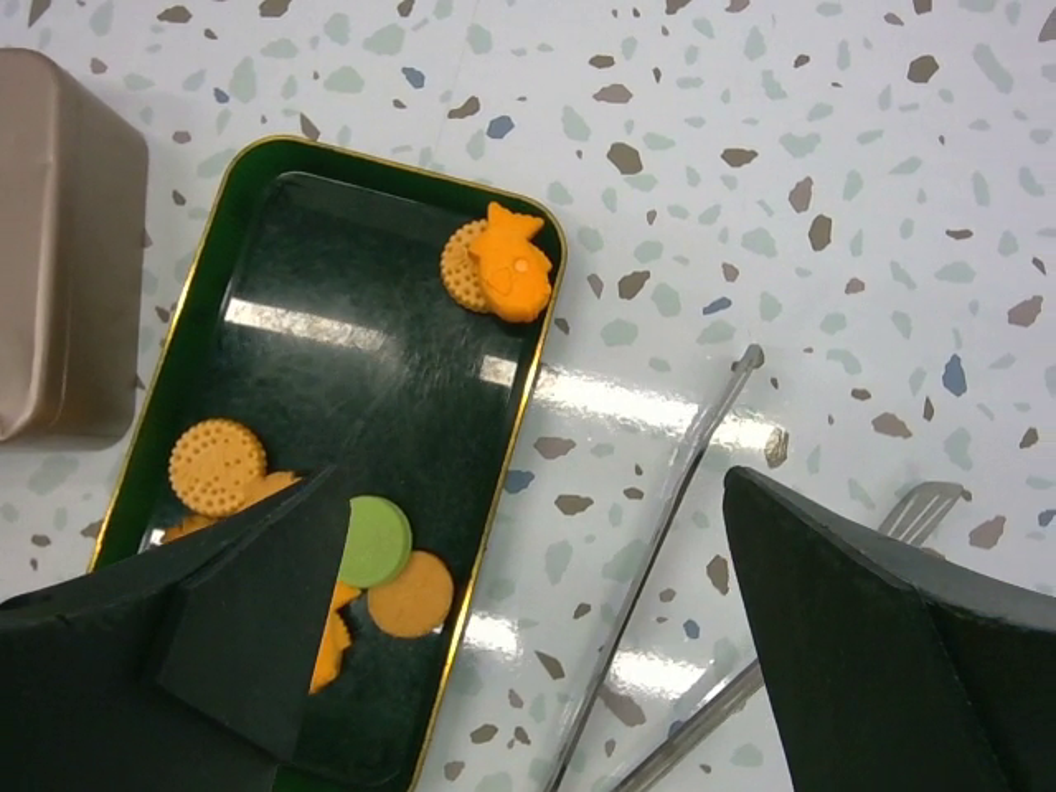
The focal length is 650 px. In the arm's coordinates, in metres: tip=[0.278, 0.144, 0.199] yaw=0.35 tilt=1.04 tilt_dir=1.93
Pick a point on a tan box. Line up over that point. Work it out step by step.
Tan box: pixel (58, 248)
Going straight down, the gripper lands at: (544, 500)
Offset right in the image ≈ -0.219 m
Offset up in the image ≈ 0.110 m
Image right, in the arm's axes = (cos(yaw), sin(yaw)) = (cos(0.35), sin(0.35)) = (0.939, 0.343)
Image up, in the arm's axes = (-sin(yaw), cos(yaw)) = (-0.343, 0.939)
Move = offset right × image right + offset up × image up = -0.219 × (0.939, 0.343) + 0.110 × (-0.343, 0.939) = (-0.243, 0.028) m
New position = tip + move = (0.278, 0.144) + (-0.243, 0.028) = (0.035, 0.172) m
Length of the move = √((-0.243)² + 0.028²) = 0.245 m
Lined up before the move (within 0.02 m)? 0.245 ≥ 0.02, so no
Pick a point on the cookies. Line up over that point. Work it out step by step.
Cookies: pixel (216, 466)
Going straight down, the gripper lands at: (544, 500)
Offset right in the image ≈ -0.162 m
Offset up in the image ≈ 0.016 m
Image right, in the arm's axes = (cos(yaw), sin(yaw)) = (cos(0.35), sin(0.35)) = (0.939, 0.343)
Image up, in the arm's axes = (-sin(yaw), cos(yaw)) = (-0.343, 0.939)
Move = offset right × image right + offset up × image up = -0.162 × (0.939, 0.343) + 0.016 × (-0.343, 0.939) = (-0.158, -0.041) m
New position = tip + move = (0.278, 0.144) + (-0.158, -0.041) = (0.120, 0.103) m
Length of the move = √((-0.158)² + (-0.041)²) = 0.163 m
Lined up before the move (within 0.02 m)? 0.163 ≥ 0.02, so no
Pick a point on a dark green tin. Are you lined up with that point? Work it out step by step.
Dark green tin: pixel (355, 281)
Going straight down, the gripper lands at: (544, 500)
Offset right in the image ≈ -0.100 m
Offset up in the image ≈ 0.114 m
Image right, in the arm's axes = (cos(yaw), sin(yaw)) = (cos(0.35), sin(0.35)) = (0.939, 0.343)
Image up, in the arm's axes = (-sin(yaw), cos(yaw)) = (-0.343, 0.939)
Move = offset right × image right + offset up × image up = -0.100 × (0.939, 0.343) + 0.114 × (-0.343, 0.939) = (-0.133, 0.073) m
New position = tip + move = (0.278, 0.144) + (-0.133, 0.073) = (0.145, 0.217) m
Length of the move = √((-0.133)² + 0.073²) = 0.152 m
Lined up (within 0.02 m)? 0.152 ≥ 0.02, so no
